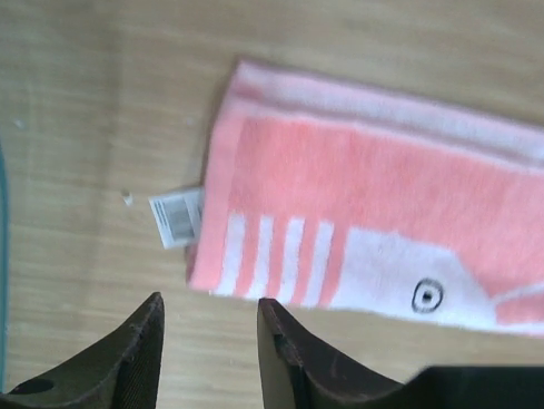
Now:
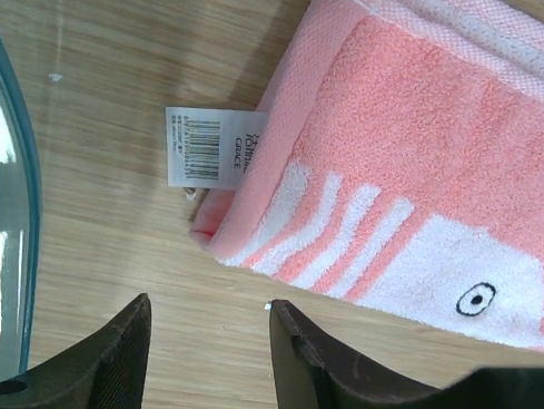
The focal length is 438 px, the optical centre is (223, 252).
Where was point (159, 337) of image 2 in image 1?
hidden
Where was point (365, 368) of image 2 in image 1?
on the gripper
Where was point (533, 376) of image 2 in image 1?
on the gripper
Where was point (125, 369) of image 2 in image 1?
on the gripper
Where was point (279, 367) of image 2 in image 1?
on the gripper
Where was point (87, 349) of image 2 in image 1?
on the gripper
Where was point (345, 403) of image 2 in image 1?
on the gripper
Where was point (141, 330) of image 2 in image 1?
on the gripper
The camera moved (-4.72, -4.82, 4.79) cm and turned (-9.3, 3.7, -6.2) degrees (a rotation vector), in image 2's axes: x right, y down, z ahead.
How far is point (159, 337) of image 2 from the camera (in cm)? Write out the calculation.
Same point in image 1: hidden, so can't triangulate
Depth ≈ 23.1 cm
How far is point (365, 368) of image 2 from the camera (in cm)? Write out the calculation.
Same point in image 1: it moves with the camera, so can't triangulate
Depth ≈ 8.5 cm
